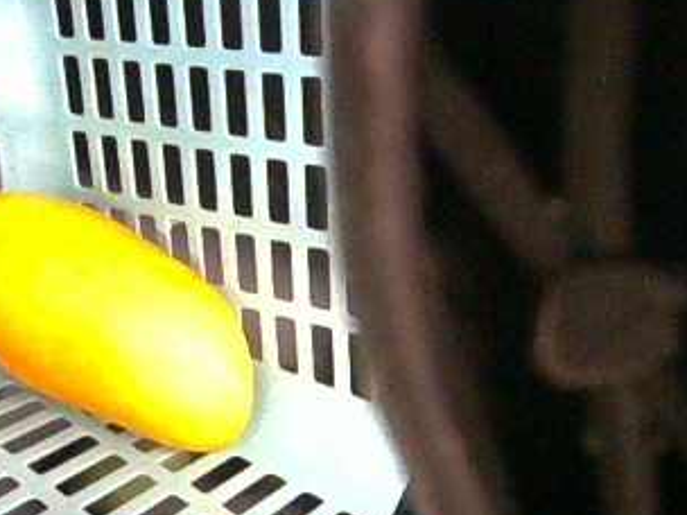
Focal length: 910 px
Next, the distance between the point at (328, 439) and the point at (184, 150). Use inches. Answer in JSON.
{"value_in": 4.0}
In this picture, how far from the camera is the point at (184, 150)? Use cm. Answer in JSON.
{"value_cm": 27.6}
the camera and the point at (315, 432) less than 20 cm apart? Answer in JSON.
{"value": false}
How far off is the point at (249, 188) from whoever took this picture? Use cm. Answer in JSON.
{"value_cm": 29.2}
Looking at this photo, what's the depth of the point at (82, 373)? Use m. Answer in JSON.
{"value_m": 0.296}
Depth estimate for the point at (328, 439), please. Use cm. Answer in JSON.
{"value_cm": 28.8}
